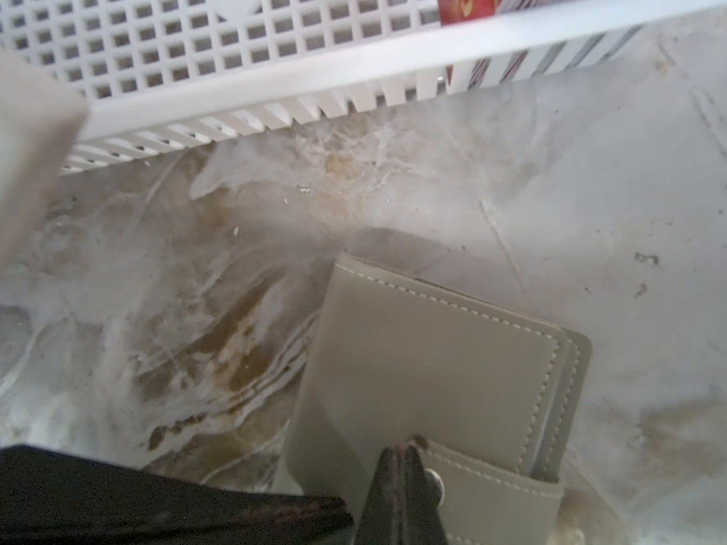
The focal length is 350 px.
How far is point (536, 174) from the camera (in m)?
0.113
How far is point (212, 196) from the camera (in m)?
0.123
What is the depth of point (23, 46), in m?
0.131
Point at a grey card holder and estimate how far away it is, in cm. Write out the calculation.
Position in the image: (433, 368)
Endpoints: (305, 369), (561, 455)
Span in the image = √((561 - 305)² + (455 - 369)²) = 270 px
Actual span ≈ 7.9 cm
Distance = focal length × actual span / span in the image = 350 × 7.9 / 270 = 10.2 cm
